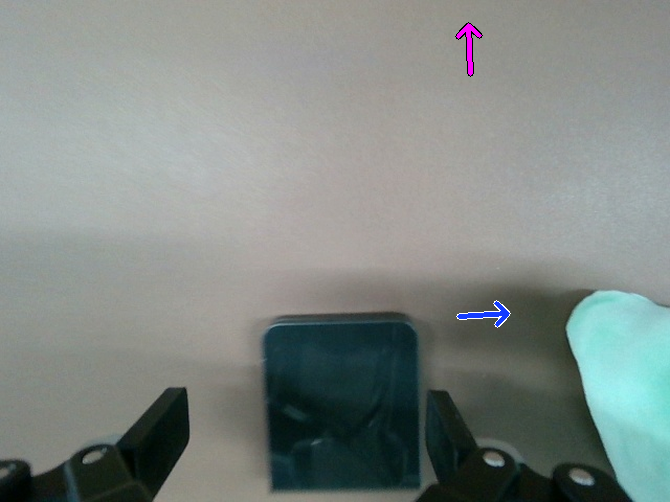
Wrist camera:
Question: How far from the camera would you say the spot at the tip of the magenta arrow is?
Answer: 186 mm

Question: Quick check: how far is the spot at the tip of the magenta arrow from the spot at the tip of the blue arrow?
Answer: 136 mm

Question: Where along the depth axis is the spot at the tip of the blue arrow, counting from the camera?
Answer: 193 mm

